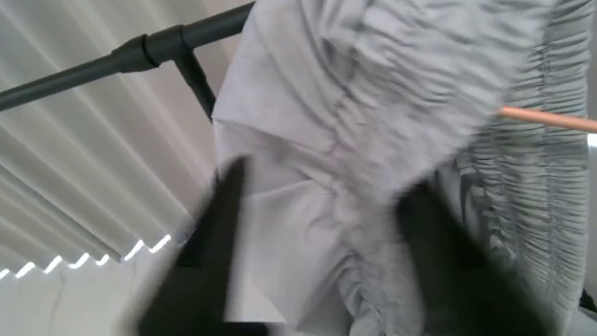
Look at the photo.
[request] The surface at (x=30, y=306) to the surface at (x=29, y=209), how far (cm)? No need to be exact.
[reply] approximately 62cm
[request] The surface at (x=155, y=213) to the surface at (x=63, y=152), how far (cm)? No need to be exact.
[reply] approximately 46cm
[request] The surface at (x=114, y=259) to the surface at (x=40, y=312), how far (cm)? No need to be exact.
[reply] approximately 43cm
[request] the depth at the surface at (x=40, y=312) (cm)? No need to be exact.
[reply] approximately 165cm
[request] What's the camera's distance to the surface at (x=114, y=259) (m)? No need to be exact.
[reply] approximately 1.74m
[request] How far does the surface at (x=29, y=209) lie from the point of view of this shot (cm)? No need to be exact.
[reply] approximately 148cm
